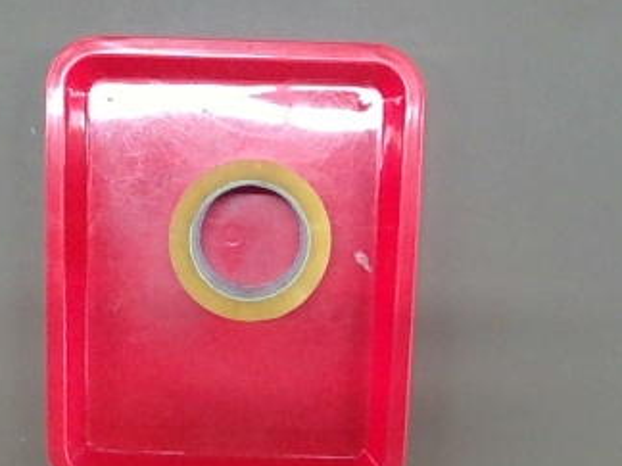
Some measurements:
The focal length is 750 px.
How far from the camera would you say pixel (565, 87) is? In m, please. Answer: 0.564 meters or so.
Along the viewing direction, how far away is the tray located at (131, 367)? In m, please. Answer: I'd say 0.554 meters.
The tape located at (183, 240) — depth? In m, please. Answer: Close to 0.501 meters.
